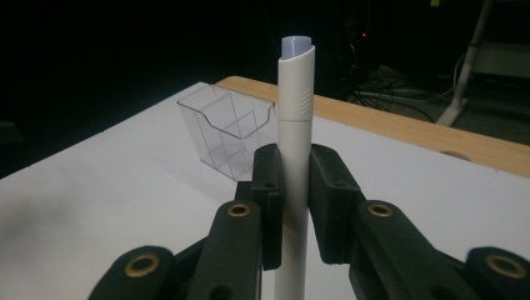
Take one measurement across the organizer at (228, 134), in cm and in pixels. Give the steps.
True span ≈ 11.4 cm
Opposite edges: (213, 168), (236, 91)
Span in pixels = √((236 - 213)² + (168 - 91)²) = 80 px
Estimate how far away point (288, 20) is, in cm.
162.7
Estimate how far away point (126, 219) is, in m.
0.343
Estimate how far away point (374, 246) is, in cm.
6.0
